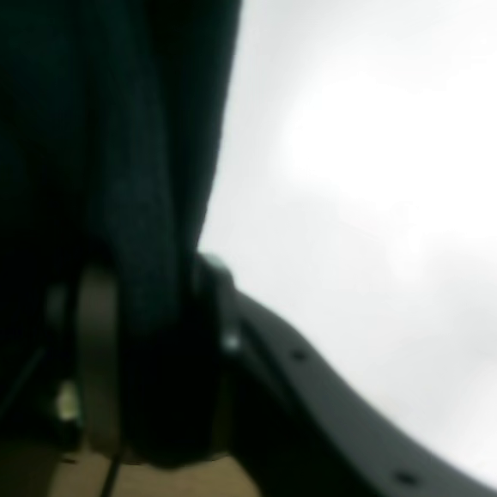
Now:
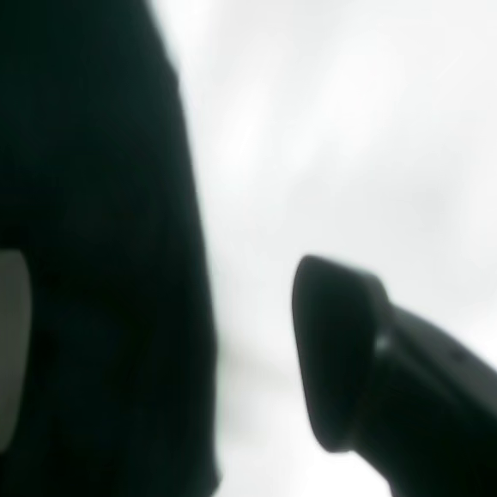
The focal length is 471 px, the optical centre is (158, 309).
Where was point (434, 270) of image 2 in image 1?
out of view
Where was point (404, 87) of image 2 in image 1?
out of view
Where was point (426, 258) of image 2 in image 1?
out of view
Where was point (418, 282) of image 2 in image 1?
out of view
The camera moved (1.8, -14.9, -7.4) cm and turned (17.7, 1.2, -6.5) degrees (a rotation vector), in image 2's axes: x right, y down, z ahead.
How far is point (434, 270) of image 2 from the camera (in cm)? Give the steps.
Match in image 1: out of view, so can't triangulate
Estimated depth ≈ 18.3 cm
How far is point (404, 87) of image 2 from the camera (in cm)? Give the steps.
Match in image 1: out of view, so can't triangulate
Estimated depth ≈ 18.1 cm
